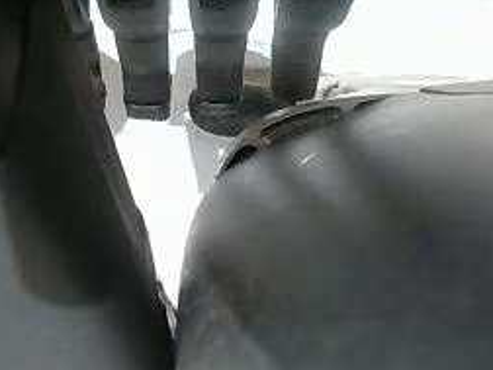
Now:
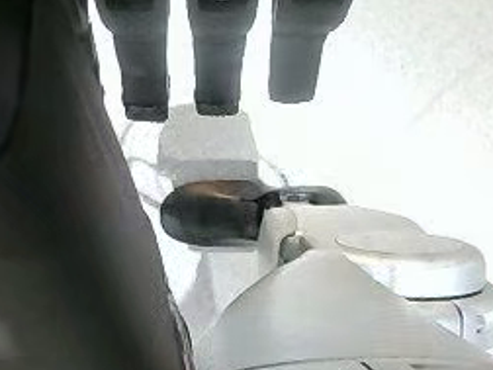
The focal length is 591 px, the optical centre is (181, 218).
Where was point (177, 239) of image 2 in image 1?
[206, 133]
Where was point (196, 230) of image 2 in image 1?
[227, 121]
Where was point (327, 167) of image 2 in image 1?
[363, 53]
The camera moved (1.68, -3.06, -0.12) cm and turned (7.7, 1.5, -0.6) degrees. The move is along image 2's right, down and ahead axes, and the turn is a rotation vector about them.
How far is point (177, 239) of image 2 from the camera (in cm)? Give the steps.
Same point in image 1: (206, 133)
Lens distortion: small
With the camera's turn undone = (206, 133) rotated by (-7.7, -1.5, 0.6) degrees = (191, 213)
Parallax in y = 213 - 239 = -26 px
Pixels from centre = 213 - 218 = -5 px
Depth = (focal length * move down - pixels from centre * move ahead) / parallax = (591 * (-3.06) - (-5) * (-0.12)) / (-26) = (-1808.46 - 0.6) / (-26) = -1809.06 / (-26) = 69.6 cm
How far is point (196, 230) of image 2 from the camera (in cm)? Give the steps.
Same point in image 1: (227, 121)
Lens distortion: small
With the camera's turn undone = (227, 121) rotated by (-7.7, -1.5, 0.6) degrees = (212, 202)
Parallax in y = 202 - 230 = -28 px
Pixels from centre = 202 - 218 = -16 px
Depth = (focal length * move down - pixels from centre * move ahead) / parallax = (591 * (-3.06) - (-16) * (-0.12)) / (-28) = (-1808.46 - 1.92) / (-28) = -1810.38 / (-28) = 64.7 cm
